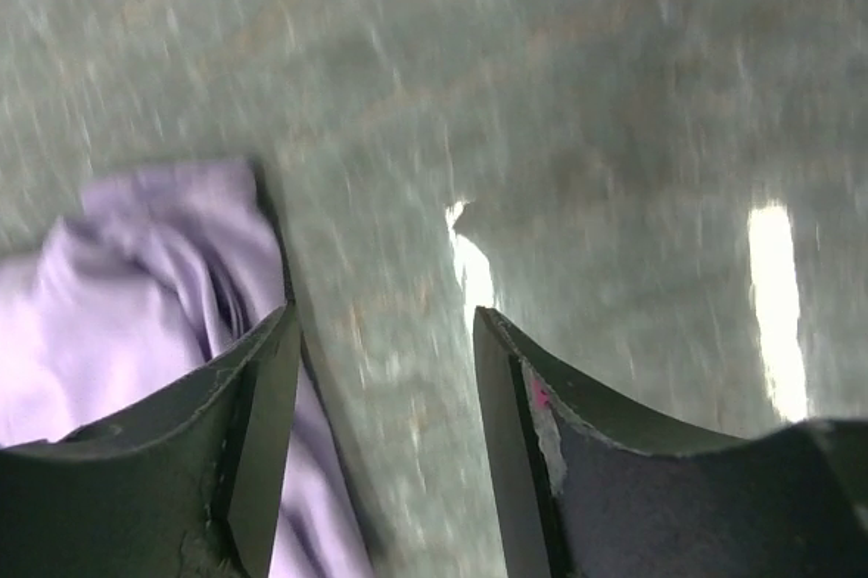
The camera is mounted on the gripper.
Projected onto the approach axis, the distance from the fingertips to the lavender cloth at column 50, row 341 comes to 4cm.
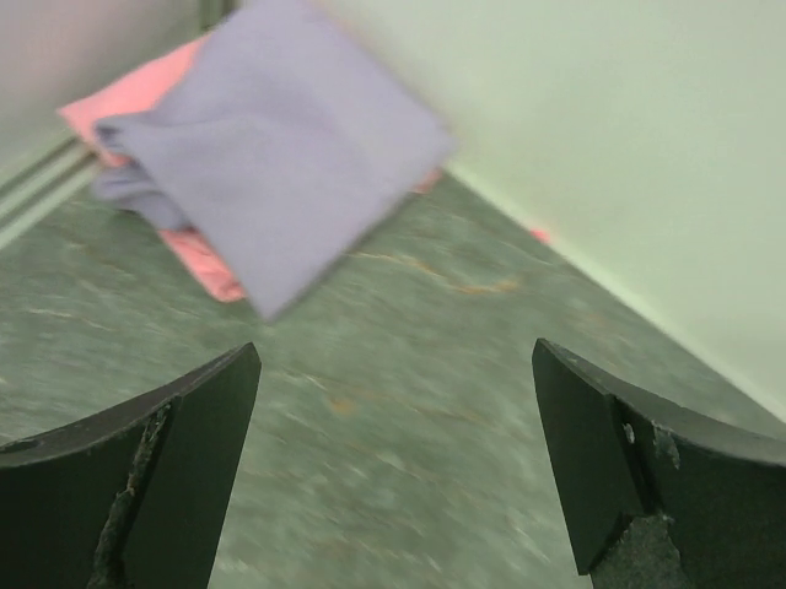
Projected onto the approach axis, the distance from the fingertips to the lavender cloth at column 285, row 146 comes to 25cm.
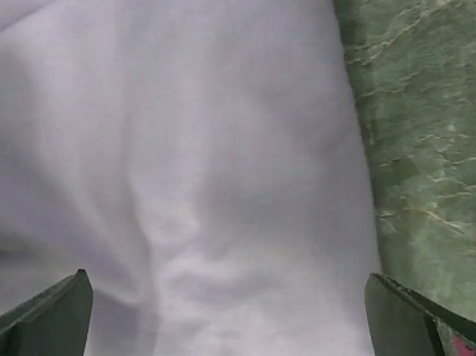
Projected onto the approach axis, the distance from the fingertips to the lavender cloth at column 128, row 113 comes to 9cm.
